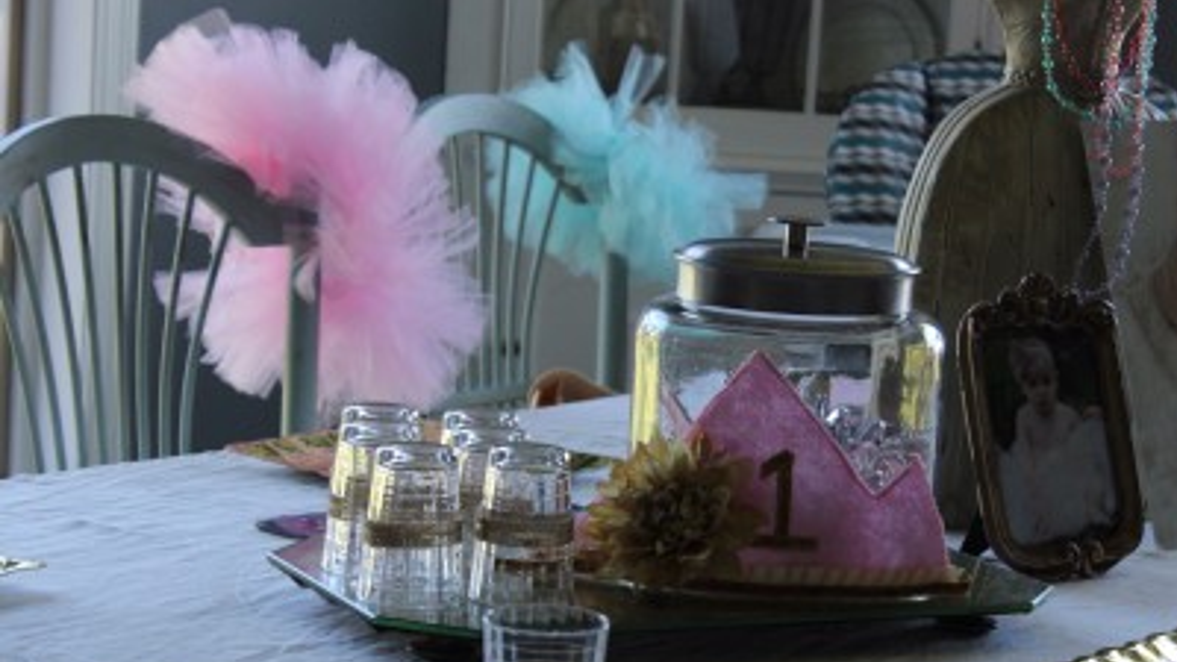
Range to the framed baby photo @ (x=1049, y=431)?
roughly 2.24m
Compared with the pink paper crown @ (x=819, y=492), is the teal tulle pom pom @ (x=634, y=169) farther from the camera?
yes
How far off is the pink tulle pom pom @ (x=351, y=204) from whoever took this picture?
roughly 2.83m
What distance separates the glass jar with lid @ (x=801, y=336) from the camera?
roughly 2.13m
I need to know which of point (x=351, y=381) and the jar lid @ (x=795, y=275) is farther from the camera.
point (x=351, y=381)
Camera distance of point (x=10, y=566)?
roughly 2.07m
